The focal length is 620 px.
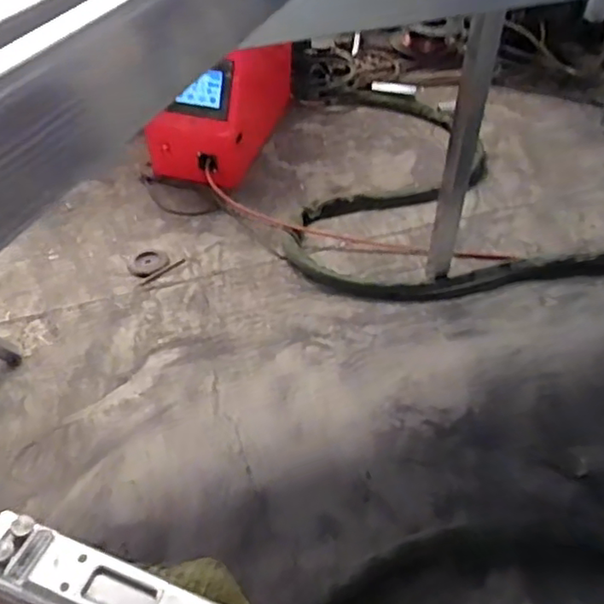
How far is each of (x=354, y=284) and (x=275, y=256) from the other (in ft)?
0.696

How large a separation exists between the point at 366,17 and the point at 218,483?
0.965m

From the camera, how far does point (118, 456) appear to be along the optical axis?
44.04 inches

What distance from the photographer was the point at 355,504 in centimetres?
105.8

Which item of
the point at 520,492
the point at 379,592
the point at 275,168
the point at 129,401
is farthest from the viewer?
the point at 275,168

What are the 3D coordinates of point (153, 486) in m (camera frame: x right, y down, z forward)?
(-0.260, 0.322, 1.087)

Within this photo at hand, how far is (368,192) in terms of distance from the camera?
5.717 ft

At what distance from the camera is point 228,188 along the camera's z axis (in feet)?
5.558

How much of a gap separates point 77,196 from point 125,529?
3.176ft

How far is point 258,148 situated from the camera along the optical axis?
1882 mm

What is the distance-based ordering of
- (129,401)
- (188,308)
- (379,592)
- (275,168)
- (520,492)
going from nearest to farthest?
1. (379,592)
2. (520,492)
3. (129,401)
4. (188,308)
5. (275,168)

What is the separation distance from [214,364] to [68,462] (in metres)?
0.333

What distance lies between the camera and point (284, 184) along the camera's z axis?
180.5cm

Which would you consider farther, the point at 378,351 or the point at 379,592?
the point at 378,351

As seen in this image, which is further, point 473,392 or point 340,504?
point 473,392

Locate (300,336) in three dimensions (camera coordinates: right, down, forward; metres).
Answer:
(-0.003, 0.078, 1.406)

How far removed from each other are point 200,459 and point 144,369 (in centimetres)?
25.1

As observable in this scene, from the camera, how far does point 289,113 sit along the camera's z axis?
1.996 metres

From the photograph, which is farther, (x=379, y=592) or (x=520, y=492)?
(x=520, y=492)

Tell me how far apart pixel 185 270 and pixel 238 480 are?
22.73 inches

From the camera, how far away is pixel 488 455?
1.135 m

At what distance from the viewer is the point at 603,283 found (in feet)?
5.157

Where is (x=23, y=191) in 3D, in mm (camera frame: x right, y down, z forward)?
(-182, -72, 407)
